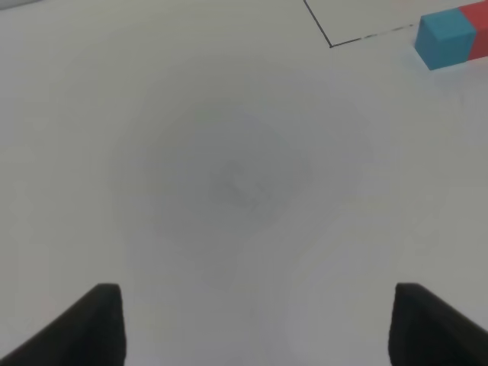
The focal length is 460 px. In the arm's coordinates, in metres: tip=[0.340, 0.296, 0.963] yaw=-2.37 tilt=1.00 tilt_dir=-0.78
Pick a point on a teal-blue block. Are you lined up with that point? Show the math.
Teal-blue block: pixel (448, 37)
Spot straight below the gripper: below the image
Offset right in the image ~ 0.175 m
Offset up in the image ~ 0.302 m
Image right, in the arm's axes = (cos(yaw), sin(yaw)) = (cos(-2.37), sin(-2.37)) = (-0.717, -0.697)
Image up, in the arm's axes = (-sin(yaw), cos(yaw)) = (0.697, -0.717)
Move = offset right * image right + offset up * image up = 0.175 * (-0.717, -0.697) + 0.302 * (0.697, -0.717) = (0.085, -0.339) m
New position = tip + move = (0.340, 0.296) + (0.085, -0.339) = (0.425, -0.043) m
Distance to move = sqrt(0.085**2 + (-0.339)**2) = 0.349 m
Lined up (within 0.02 m)? 0.349 >= 0.02, so no
